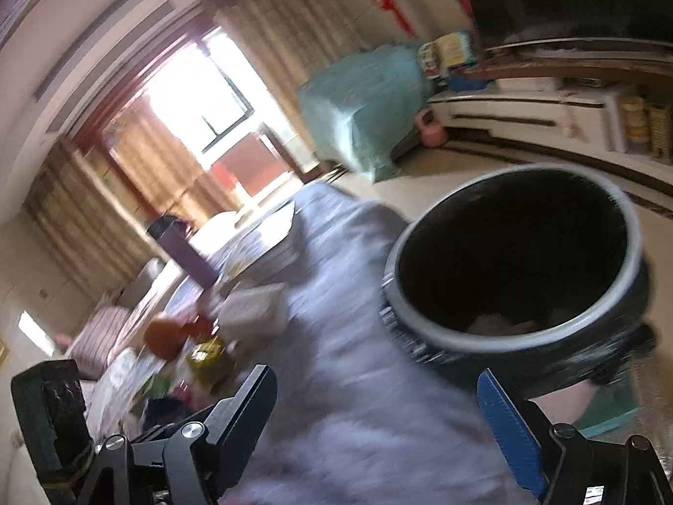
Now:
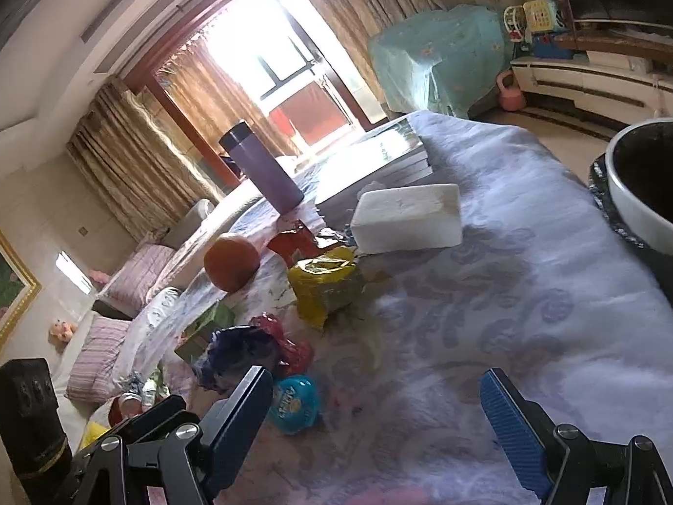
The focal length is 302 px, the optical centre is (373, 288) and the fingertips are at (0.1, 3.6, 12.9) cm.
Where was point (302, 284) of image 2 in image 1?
[193, 366]
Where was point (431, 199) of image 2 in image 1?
[261, 304]
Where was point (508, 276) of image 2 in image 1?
[302, 359]
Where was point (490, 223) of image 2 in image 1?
[306, 314]
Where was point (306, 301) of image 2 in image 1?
[199, 376]
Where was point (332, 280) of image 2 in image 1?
[207, 364]
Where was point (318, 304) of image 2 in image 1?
[205, 378]
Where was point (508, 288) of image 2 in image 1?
[301, 367]
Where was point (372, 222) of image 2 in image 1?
[227, 323]
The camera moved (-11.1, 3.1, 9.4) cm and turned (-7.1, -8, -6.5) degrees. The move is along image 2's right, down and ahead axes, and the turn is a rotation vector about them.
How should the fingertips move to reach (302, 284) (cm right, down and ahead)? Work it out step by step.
In image 1: (193, 366)
Lens distortion: too large to triangulate
Estimated depth ~ 22.5 cm
Right of the camera = (x - centre x) * depth / focal length = (302 - 373) * 22.5 / 302 = -5.3 cm
Down from the camera = (y - centre y) * depth / focal length = (284 - 288) * 22.5 / 302 = -0.3 cm
From the fingertips = (right, down, depth) - fingertips = (-5.3, -0.3, 22.5) - (0.1, 3.6, 12.9) = (-5.4, -3.9, 9.6) cm
Between the fingers? no
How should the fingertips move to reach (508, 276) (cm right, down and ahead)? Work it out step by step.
In image 1: (302, 359)
Lens distortion: too large to triangulate
Estimated depth ~ 17.1 cm
Right of the camera ~ 8.3 cm
Down from the camera ~ -0.7 cm
From the fingertips = (right, down, depth) - fingertips = (8.3, -0.7, 17.1) - (0.1, 3.6, 12.9) = (8.2, -4.3, 4.2) cm
Between the fingers? no
